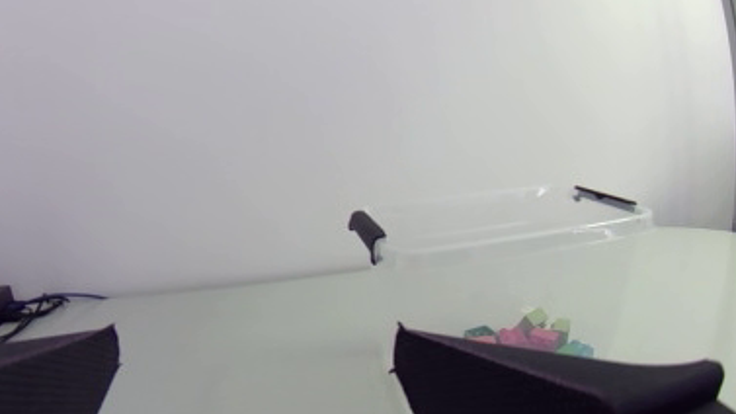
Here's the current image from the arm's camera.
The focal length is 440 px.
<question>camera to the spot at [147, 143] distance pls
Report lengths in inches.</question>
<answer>27 inches</answer>
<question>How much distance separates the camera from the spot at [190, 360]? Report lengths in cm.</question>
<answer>51 centimetres</answer>
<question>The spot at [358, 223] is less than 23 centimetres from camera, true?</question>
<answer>no</answer>
